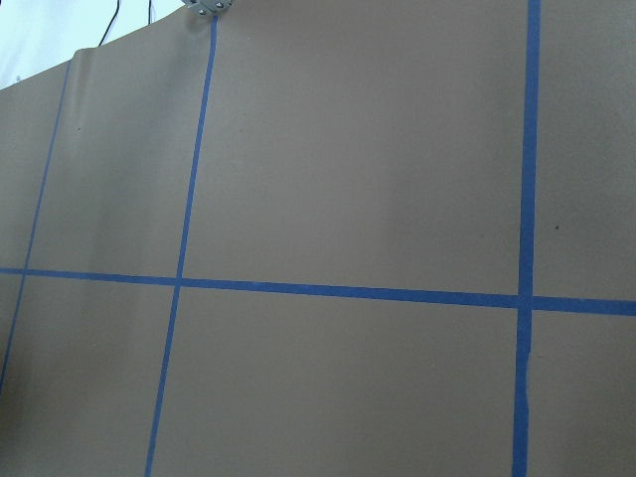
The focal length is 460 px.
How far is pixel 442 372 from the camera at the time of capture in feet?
1.20

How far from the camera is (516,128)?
0.37m

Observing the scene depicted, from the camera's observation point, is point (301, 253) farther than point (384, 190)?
Yes

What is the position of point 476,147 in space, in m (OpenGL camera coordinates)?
(0.134, 0.076, -0.388)

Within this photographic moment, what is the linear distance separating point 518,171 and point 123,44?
670 millimetres

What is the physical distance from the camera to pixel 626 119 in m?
0.33

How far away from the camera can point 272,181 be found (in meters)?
0.51

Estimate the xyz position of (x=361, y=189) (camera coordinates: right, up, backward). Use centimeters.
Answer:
(4.2, 4.6, -44.3)

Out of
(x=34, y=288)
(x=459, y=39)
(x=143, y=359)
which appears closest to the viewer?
(x=459, y=39)

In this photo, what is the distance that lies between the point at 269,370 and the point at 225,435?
8.8 centimetres

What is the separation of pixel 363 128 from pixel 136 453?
1.494ft

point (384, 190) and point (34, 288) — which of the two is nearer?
point (384, 190)

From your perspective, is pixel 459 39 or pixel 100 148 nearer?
pixel 459 39

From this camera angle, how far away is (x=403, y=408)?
0.38 metres

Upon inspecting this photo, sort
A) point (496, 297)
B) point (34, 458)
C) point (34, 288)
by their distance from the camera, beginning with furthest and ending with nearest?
point (34, 288) → point (34, 458) → point (496, 297)

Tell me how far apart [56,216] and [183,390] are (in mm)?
426

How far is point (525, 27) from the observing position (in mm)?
385

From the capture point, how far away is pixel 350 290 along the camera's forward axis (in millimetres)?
427

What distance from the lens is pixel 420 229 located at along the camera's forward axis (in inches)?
15.78

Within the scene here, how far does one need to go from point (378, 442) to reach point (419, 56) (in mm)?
352

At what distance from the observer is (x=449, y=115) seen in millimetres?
408

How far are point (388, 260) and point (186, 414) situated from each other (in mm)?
291

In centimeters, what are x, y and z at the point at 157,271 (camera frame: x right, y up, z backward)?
(-20.6, -4.5, -58.8)
